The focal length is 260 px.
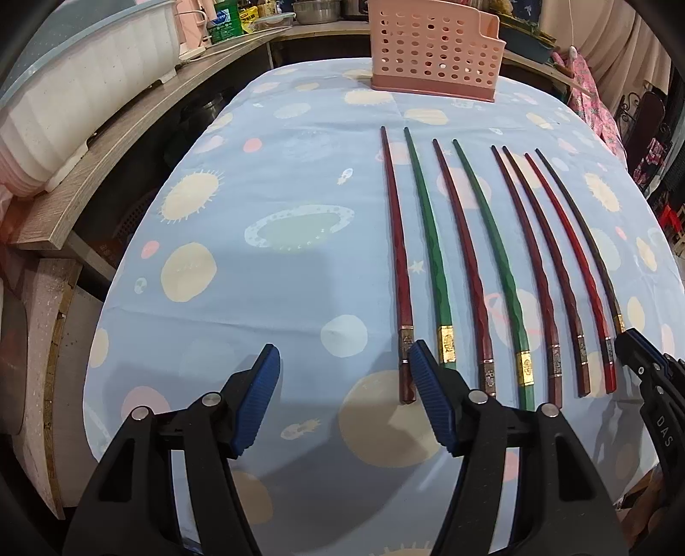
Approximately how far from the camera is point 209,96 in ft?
1.618

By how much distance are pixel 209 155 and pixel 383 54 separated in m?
0.250

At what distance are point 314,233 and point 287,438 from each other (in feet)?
0.409

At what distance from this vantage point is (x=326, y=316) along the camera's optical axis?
0.469ft

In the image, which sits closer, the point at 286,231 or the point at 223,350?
the point at 223,350

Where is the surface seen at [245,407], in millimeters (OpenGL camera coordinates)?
(-33, -43, -76)

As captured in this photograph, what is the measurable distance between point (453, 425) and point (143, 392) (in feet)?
0.574

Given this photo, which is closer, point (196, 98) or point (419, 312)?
point (419, 312)

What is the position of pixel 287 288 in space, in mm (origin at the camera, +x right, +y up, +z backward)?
(-33, -6, -153)

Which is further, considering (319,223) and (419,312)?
(319,223)

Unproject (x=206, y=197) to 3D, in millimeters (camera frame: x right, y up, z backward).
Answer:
(-119, 70, -200)

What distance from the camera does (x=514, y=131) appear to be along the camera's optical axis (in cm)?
23.3

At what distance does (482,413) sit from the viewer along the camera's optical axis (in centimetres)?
6.5

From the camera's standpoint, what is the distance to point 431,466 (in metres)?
0.099

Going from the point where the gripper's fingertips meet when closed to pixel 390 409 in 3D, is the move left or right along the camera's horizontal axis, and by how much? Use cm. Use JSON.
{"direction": "right", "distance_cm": 2.3}

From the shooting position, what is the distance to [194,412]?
0.217 feet

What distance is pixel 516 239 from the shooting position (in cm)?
15.9

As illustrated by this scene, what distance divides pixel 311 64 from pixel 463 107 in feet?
1.044

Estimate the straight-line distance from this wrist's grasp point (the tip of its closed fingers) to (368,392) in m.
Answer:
0.027

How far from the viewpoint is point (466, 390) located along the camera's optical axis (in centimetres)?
7.9

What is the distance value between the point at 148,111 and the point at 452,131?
1.183ft

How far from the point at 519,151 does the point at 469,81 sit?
14.2cm

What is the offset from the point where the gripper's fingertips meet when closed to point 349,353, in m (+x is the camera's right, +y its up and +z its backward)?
(0.003, -0.004, -0.002)

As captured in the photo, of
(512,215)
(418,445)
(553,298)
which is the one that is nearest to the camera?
(418,445)

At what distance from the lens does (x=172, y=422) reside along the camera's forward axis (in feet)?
0.212

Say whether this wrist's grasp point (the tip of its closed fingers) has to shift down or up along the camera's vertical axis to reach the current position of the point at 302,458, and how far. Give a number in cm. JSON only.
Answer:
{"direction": "down", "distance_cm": 5.5}

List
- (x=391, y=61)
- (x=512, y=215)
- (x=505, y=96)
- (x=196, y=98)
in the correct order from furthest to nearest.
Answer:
(x=196, y=98) > (x=505, y=96) > (x=391, y=61) > (x=512, y=215)
